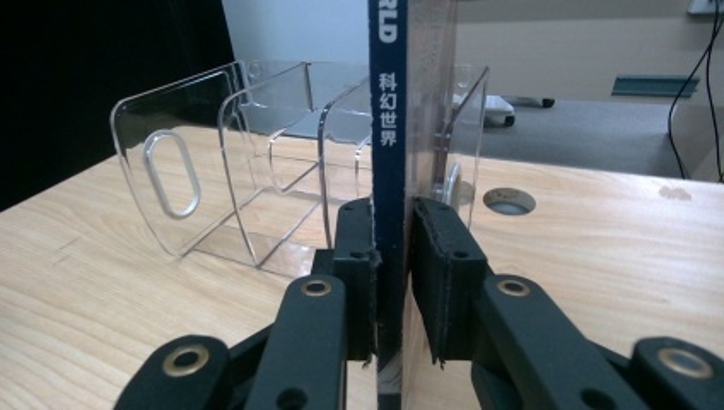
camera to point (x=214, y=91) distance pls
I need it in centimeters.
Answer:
33.9
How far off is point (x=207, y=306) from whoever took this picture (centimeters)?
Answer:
28.6
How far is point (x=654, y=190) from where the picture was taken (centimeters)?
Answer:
35.9
